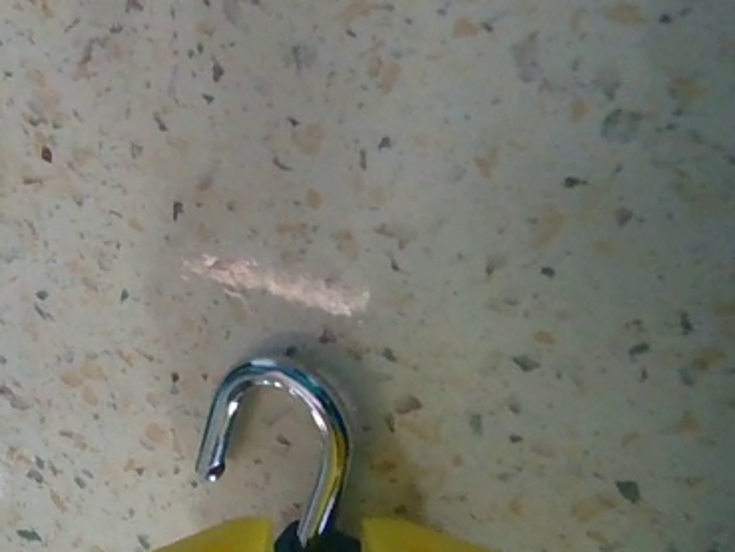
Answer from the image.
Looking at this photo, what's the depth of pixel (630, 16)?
0.071 m.

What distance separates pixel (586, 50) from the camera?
0.074 m.

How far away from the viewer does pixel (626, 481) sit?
0.086 m.

